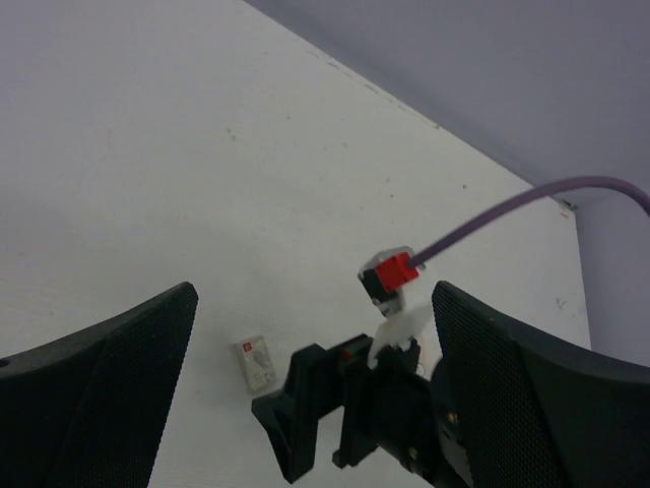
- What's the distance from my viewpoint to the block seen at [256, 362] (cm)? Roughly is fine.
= 43
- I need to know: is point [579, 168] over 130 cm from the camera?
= no
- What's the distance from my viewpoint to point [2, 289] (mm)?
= 346
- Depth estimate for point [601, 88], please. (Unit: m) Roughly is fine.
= 0.68
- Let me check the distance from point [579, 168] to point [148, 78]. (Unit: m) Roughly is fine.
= 0.85
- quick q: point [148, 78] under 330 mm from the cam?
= no
